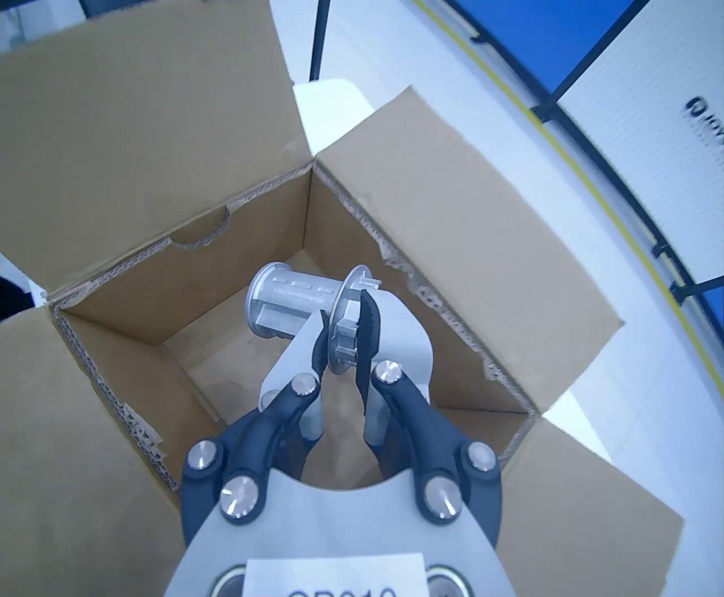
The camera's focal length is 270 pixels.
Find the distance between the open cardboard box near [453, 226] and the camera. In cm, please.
approx. 25.3cm
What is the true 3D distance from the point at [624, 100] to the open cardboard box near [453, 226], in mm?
approx. 2179mm
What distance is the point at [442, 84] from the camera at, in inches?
approx. 63.9in
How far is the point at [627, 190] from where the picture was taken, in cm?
approx. 162.6cm
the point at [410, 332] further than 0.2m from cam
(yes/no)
no
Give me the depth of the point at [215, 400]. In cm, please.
approx. 30.6cm
